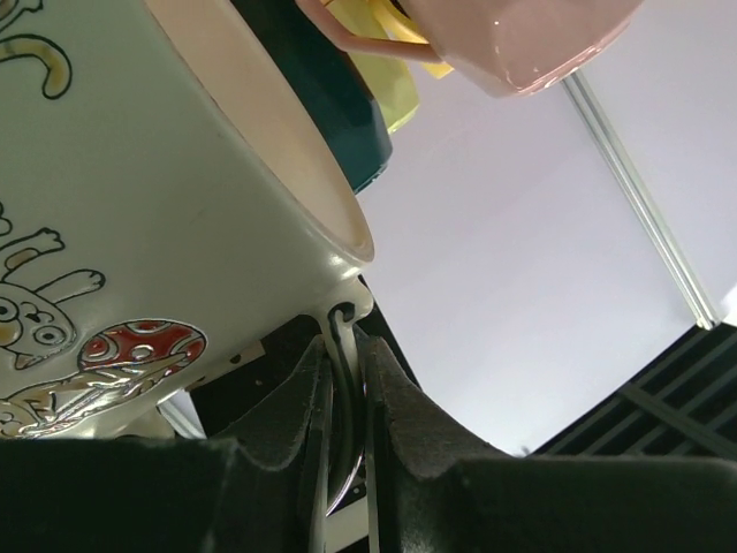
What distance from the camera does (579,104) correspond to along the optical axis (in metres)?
0.985

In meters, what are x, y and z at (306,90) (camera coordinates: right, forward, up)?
(-0.031, 0.245, 0.092)

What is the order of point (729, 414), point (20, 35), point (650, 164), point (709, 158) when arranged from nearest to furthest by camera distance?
point (20, 35), point (709, 158), point (650, 164), point (729, 414)

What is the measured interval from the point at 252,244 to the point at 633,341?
1.209 meters

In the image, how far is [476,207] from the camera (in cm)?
100.7

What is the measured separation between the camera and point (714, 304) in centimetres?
111.9

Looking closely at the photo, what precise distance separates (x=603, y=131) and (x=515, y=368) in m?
0.514

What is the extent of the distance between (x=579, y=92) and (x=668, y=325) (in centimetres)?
55.8

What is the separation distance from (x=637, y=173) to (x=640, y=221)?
10.7cm

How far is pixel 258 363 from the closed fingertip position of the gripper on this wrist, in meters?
0.121

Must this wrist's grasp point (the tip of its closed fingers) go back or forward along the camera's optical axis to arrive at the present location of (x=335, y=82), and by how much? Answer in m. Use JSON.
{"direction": "forward", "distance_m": 0.107}

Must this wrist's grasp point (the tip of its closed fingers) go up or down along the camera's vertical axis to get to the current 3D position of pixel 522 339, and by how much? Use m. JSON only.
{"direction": "down", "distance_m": 0.117}

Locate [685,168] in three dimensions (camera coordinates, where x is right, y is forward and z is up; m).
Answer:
(0.594, 0.944, 0.202)

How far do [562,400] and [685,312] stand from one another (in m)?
0.339

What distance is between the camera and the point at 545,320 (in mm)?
1082

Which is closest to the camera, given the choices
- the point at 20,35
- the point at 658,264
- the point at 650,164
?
the point at 20,35

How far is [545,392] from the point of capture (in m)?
1.120

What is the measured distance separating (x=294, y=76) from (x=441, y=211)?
0.779 m

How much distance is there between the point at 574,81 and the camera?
0.970m

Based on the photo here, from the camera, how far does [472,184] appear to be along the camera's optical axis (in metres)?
0.996

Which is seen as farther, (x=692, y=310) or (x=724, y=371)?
(x=724, y=371)

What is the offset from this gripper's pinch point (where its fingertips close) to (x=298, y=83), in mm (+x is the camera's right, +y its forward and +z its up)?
(-28, 94, 113)

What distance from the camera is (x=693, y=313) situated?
1.132m

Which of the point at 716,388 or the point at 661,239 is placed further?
the point at 716,388

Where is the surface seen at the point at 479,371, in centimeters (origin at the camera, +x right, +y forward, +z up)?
(24.0, 108.4, -20.6)

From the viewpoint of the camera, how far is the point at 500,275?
1.045 metres

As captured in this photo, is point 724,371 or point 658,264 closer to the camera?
point 658,264
